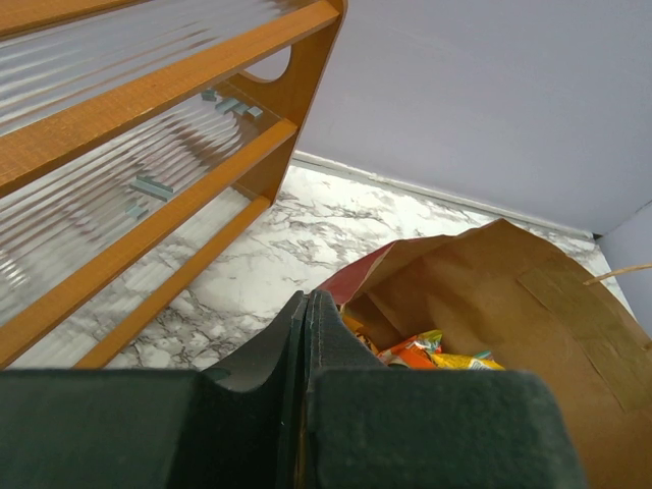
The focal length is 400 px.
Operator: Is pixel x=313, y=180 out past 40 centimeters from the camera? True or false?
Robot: true
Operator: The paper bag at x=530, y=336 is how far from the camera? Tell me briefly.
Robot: The camera is 39.2 centimeters from the paper bag at x=530, y=336.
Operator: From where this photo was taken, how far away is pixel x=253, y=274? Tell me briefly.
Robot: I'd say 51.4 centimeters.
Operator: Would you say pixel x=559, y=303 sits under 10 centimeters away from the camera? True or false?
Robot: false
